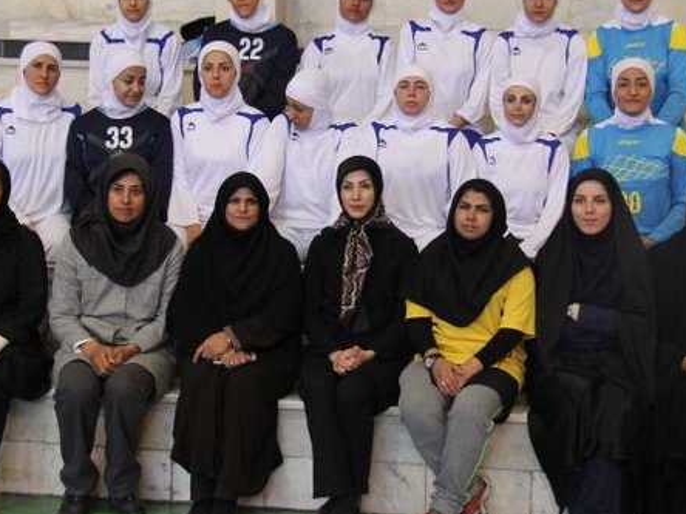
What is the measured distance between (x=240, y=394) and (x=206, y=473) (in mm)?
308

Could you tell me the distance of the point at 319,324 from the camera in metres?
4.86

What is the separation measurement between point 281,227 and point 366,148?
0.52 metres

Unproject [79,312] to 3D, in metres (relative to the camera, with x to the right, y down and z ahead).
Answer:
(-1.03, 0.22, 4.93)

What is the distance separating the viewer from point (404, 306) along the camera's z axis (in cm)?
485

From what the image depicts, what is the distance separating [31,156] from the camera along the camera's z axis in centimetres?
568

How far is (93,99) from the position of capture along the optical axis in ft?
20.7

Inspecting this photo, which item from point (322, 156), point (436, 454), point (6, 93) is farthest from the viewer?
point (6, 93)

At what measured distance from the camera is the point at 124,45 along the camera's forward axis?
6.12 metres

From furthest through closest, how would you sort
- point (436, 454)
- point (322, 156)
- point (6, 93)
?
1. point (6, 93)
2. point (322, 156)
3. point (436, 454)

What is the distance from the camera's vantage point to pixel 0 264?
486cm

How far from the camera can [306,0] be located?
814cm

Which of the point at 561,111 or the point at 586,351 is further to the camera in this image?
the point at 561,111

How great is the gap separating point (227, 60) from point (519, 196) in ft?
4.67

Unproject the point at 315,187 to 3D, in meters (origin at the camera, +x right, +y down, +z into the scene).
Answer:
(-0.12, -0.31, 5.60)

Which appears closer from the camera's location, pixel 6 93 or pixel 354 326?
pixel 354 326

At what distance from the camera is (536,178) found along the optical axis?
5408mm

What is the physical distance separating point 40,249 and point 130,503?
1072 mm

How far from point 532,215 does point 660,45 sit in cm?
124

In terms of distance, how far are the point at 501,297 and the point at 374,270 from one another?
1.71 ft

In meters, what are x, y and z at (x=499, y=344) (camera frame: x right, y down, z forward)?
(0.57, 0.32, 4.58)

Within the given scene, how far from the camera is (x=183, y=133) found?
5.67 m

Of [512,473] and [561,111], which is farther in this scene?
[561,111]
